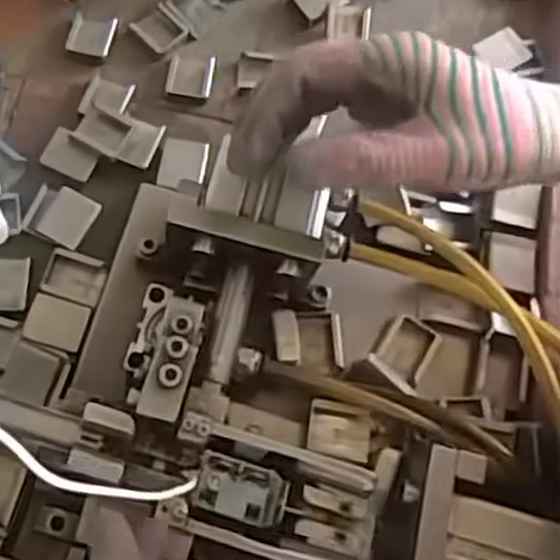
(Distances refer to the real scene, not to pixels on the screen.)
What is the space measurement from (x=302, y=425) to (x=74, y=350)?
0.412ft

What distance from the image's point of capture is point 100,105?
47.6 centimetres

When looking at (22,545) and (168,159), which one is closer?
(22,545)

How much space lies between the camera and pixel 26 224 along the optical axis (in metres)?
0.455

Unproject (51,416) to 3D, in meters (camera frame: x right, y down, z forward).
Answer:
(-0.103, 0.061, 0.369)

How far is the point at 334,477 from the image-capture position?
1.242 ft

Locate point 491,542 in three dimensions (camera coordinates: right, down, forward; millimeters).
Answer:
(88, 110, 384)

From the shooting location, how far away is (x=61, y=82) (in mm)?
493

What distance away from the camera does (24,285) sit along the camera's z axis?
44.8cm

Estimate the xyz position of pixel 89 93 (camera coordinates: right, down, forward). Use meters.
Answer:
(-0.119, -0.116, 0.494)

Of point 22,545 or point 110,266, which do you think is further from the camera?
point 110,266

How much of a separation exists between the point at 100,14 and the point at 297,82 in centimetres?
24.0

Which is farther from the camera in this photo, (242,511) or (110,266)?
(110,266)

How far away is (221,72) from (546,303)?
0.760 feet

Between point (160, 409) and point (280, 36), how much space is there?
10.86 inches

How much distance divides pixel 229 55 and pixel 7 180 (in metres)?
0.161

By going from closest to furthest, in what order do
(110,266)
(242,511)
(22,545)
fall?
(242,511) → (22,545) → (110,266)

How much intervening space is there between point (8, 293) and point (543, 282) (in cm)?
29.5

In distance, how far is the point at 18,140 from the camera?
1.559 feet

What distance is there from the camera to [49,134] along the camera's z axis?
0.482 metres

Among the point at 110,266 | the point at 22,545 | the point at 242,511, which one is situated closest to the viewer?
the point at 242,511

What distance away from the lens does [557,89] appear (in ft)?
1.146

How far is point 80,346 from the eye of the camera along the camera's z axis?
0.439 m
